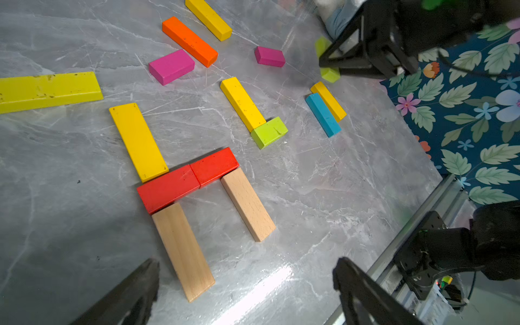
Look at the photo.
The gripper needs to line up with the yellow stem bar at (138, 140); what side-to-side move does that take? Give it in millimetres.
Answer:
130 to the left
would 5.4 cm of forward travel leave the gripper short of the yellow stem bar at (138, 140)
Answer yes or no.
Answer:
yes
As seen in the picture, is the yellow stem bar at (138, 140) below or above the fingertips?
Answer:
above
